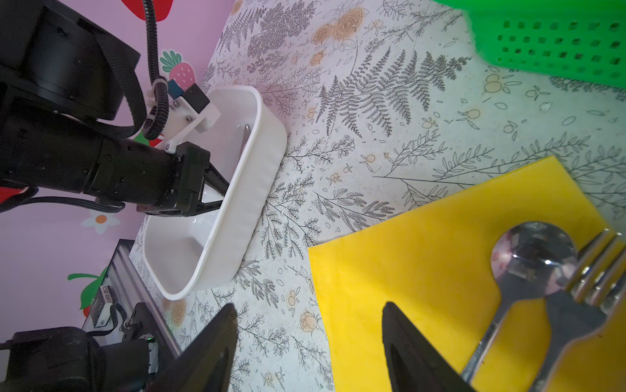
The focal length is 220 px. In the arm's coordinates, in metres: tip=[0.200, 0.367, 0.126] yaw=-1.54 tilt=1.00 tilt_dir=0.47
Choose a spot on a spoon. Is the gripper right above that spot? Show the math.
Spoon: at (533, 259)
Spot straight below the gripper: (382, 303)
Offset right in the image ≈ 0.096 m
Offset up in the image ≈ 0.025 m
Image right, in the arm's axes = (cos(yaw), sin(yaw)) = (cos(-1.54), sin(-1.54)) = (0.031, -1.000)
Image up, in the arm's axes = (-sin(yaw), cos(yaw)) = (1.000, 0.031)
Move = offset right × image right + offset up × image up = 0.096 × (0.031, -1.000) + 0.025 × (1.000, 0.031) = (0.028, -0.095) m
Target = tip + move = (0.200, 0.367) + (0.028, -0.095) = (0.228, 0.272) m
Distance to move = √(0.028² + (-0.095)²) = 0.099 m
Lined up (within 0.02 m)? 0.099 ≥ 0.02, so no
